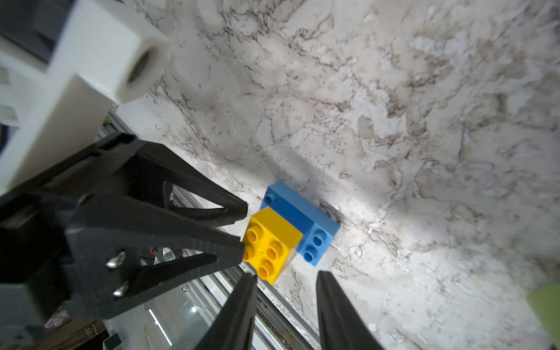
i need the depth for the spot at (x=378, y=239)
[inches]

6 in

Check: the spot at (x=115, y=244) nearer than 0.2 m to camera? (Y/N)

Y

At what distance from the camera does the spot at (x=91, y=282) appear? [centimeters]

9 cm

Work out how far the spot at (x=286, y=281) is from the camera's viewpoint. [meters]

0.20 m

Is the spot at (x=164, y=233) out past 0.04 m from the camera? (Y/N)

Y

